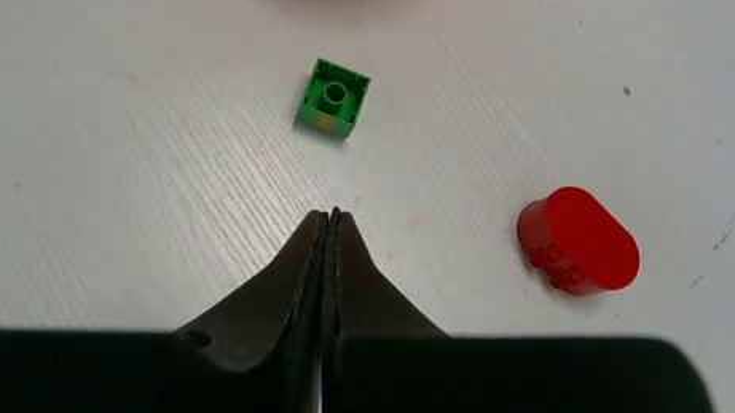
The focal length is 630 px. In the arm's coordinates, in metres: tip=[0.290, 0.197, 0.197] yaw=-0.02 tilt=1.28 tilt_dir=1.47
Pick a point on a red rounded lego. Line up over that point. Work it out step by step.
Red rounded lego: at (573, 239)
Spot straight below the gripper: (255, 321)
Error right in the picture ≈ 0.163 m
Error up in the picture ≈ 0.043 m
Picture right, in the arm's axes = (cos(yaw), sin(yaw)) = (cos(-0.02), sin(-0.02)) = (1.000, -0.020)
Picture up, in the arm's axes = (-sin(yaw), cos(yaw)) = (0.020, 1.000)
Move = error right × picture right + error up × picture up = 0.163 × (1.000, -0.020) + 0.043 × (0.020, 1.000) = (0.164, 0.040) m
New position = tip + move = (0.290, 0.197) + (0.164, 0.040) = (0.454, 0.237) m
Distance to move = √(0.164² + 0.040²) = 0.169 m
Already lined up (within 0.02 m)? 0.169 ≥ 0.02, so no
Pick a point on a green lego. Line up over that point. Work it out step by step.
Green lego: at (335, 91)
Spot straight below the gripper: (255, 321)
Error right in the picture ≈ 0.035 m
Error up in the picture ≈ 0.123 m
Picture right, in the arm's axes = (cos(yaw), sin(yaw)) = (cos(-0.02), sin(-0.02)) = (1.000, -0.020)
Picture up, in the arm's axes = (-sin(yaw), cos(yaw)) = (0.020, 1.000)
Move = error right × picture right + error up × picture up = 0.035 × (1.000, -0.020) + 0.123 × (0.020, 1.000) = (0.037, 0.122) m
New position = tip + move = (0.290, 0.197) + (0.037, 0.122) = (0.327, 0.319) m
Distance to move = √(0.037² + 0.122²) = 0.127 m
Already lined up (within 0.02 m)? 0.127 ≥ 0.02, so no
